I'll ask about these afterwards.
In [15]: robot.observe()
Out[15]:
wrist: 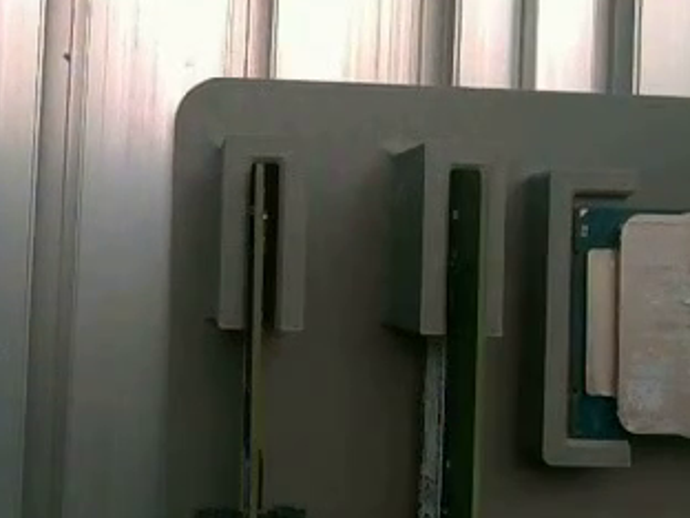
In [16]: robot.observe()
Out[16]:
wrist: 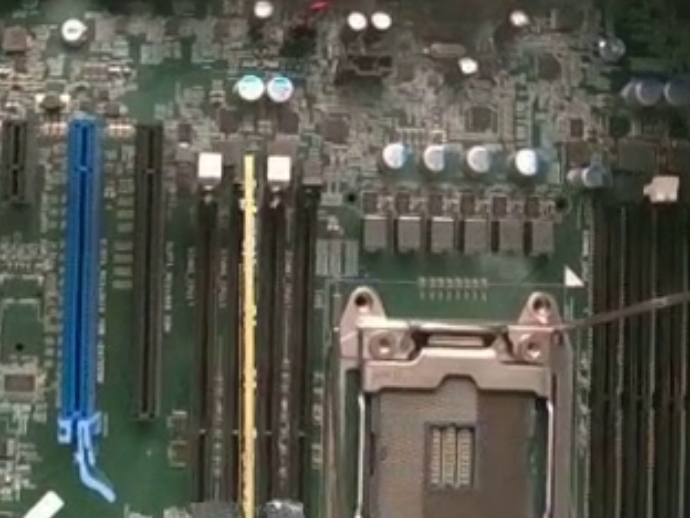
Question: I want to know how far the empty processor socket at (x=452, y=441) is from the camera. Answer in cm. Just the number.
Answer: 28.1

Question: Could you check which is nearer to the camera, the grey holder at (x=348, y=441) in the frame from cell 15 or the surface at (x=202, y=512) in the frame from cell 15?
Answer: surface at (x=202, y=512) in the frame from cell 15

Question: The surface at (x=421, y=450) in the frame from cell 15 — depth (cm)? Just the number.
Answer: 18.0

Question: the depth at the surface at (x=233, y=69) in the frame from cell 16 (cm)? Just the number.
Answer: 27.2

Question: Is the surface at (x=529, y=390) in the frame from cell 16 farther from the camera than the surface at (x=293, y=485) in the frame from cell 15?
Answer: yes

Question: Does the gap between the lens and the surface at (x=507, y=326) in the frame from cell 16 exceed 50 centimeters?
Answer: no

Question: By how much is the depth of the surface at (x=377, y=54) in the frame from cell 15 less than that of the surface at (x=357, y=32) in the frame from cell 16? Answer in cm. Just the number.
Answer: 7.8

